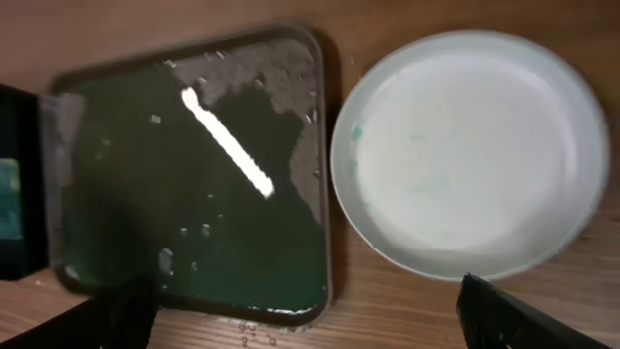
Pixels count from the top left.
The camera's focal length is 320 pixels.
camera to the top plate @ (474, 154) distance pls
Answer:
I'd estimate 0.256 meters.
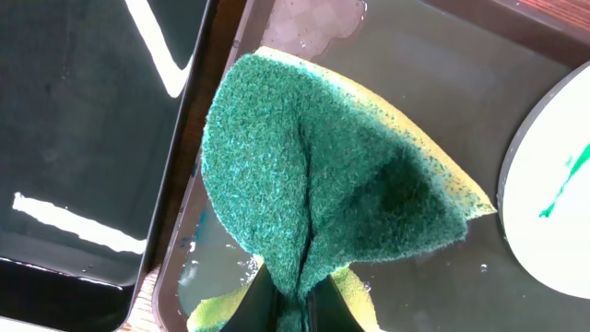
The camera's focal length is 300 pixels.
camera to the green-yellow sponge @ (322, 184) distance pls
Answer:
I'd estimate 0.076 meters.
